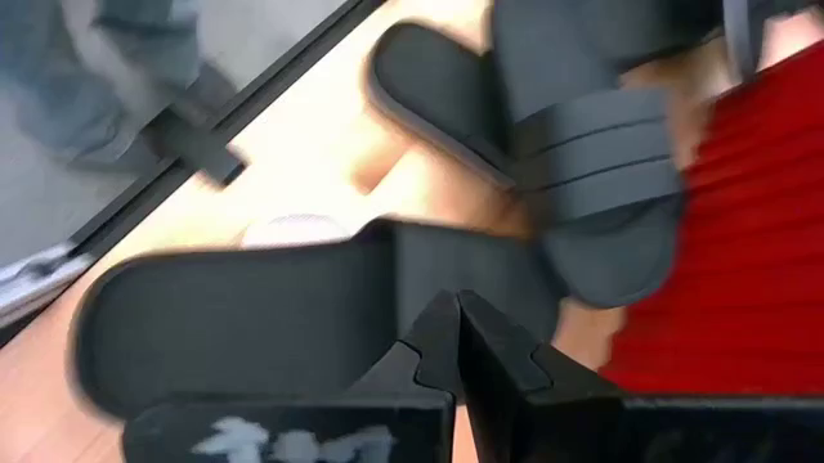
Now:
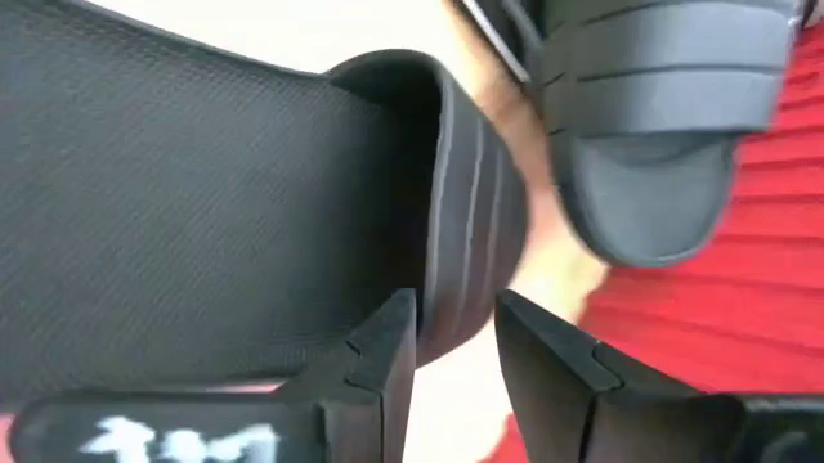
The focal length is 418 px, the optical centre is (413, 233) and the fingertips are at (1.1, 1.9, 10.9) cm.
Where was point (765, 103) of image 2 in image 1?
[670, 177]
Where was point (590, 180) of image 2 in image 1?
[559, 254]
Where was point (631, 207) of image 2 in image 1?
[598, 264]
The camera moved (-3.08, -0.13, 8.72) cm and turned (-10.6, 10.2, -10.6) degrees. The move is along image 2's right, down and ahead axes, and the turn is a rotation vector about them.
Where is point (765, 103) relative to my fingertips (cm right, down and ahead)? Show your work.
In image 1: (670, 177)
Lens distortion: small
With the camera's turn undone = (670, 177) rotated by (10.6, -10.2, 10.6) degrees = (595, 144)
Disparity in x = 595 - 765 = -170 px
Pixels from centre = 595 - 413 = 182 px
Depth = (focal length · move right - pixels from centre · move ahead) / disparity = (418 · (-3.08) - 182 · 8.72) / (-170) = (-1287.44 - 1587.04) / (-170) = -2874.48 / (-170) = 16.9 cm
Right of the camera ≈ 14.4 cm
Down from the camera ≈ -5.3 cm
From the fingertips = (right, down, depth) - fingertips = (14.4, -5.3, 16.9) - (1.1, 1.9, 10.9) = (13.3, -7.2, 6.0) cm
Is that point where the fingertips would close? no
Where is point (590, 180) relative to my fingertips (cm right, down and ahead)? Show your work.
In image 1: (559, 254)
Lens distortion: small
With the camera's turn undone = (559, 254) rotated by (10.6, -10.2, 10.6) degrees = (481, 196)
Disparity in x = 481 - 590 = -109 px
Pixels from centre = 481 - 413 = 68 px
Depth = (focal length · move right - pixels from centre · move ahead) / disparity = (418 · (-3.08) - 68 · 8.72) / (-109) = (-1287.44 - 592.96) / (-109) = -1880.4 / (-109) = 17.3 cm
Right of the camera = (x - centre x) · depth / focal length = (590 - 413) · 17.3 / 418 = 7.3 cm
Down from the camera = (y - centre y) · depth / focal length = (180 - 233) · 17.3 / 418 = -2.2 cm
From the fingertips = (right, down, depth) - fingertips = (7.3, -2.2, 17.3) - (1.1, 1.9, 10.9) = (6.2, -4.1, 6.4) cm
Is that point where the fingertips would close? no
